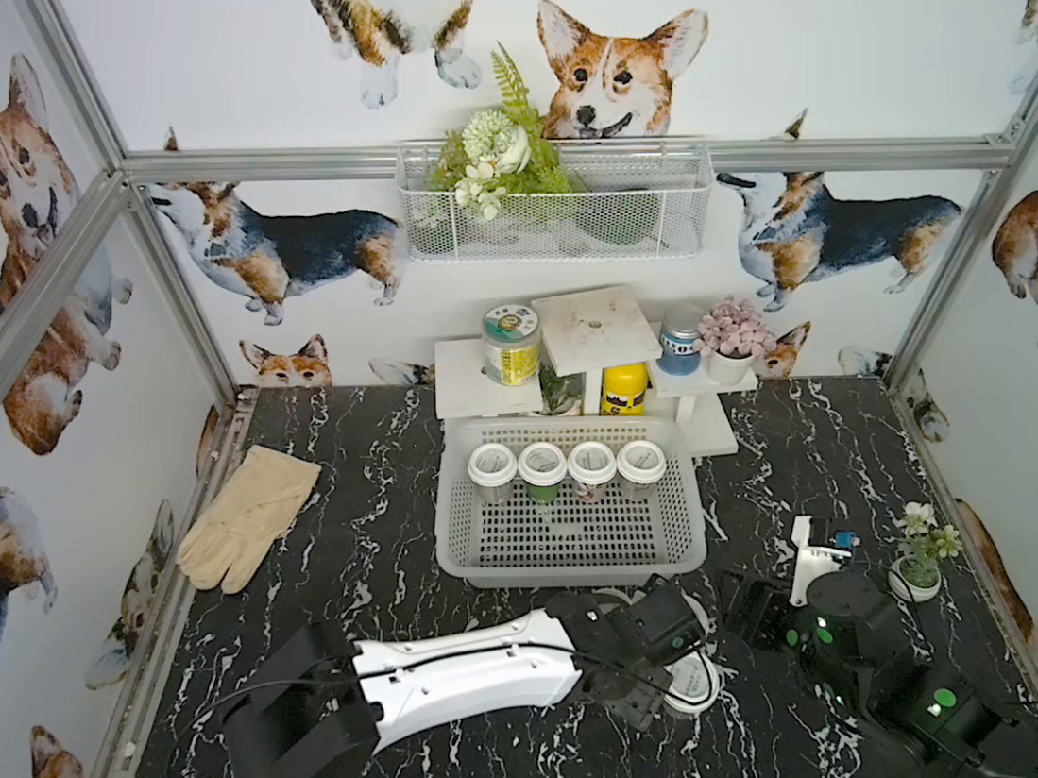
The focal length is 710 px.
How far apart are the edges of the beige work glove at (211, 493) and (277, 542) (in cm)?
14.8
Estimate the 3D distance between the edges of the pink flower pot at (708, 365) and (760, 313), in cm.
9.6
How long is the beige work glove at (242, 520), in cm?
24.4
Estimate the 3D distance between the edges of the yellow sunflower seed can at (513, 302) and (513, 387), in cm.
11.9
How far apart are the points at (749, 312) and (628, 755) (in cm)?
59.3
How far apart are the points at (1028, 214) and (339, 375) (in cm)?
107.8
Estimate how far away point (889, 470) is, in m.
1.122
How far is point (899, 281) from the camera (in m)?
1.135
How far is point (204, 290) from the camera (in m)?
1.108
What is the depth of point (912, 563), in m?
0.948
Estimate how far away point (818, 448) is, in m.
1.149
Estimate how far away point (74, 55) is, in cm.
82.9
